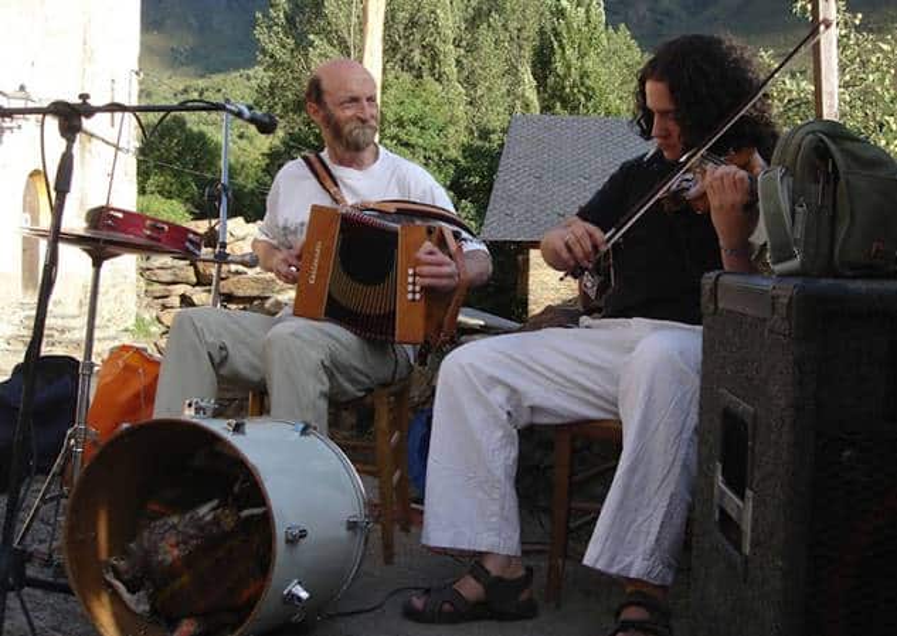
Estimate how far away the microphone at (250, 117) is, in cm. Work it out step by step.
Edge pixels: (224, 102), (277, 129)
Physical size across the view ~ 12.6 cm
Size in the image = sqrt((277 - 224)**2 + (129 - 102)**2) = 59 px
Focal length ~ 1170 px
Depth = focal length * physical size / size in the image = 1170 * 12.6 / 59 = 249.9 cm
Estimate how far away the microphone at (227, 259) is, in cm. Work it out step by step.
Edge pixels: (187, 259), (257, 259)
Physical size across the view ~ 21.6 cm
Size in the image = 257 - 187 = 70 px
Depth = focal length * physical size / size in the image = 1170 * 21.6 / 70 = 361.0 cm
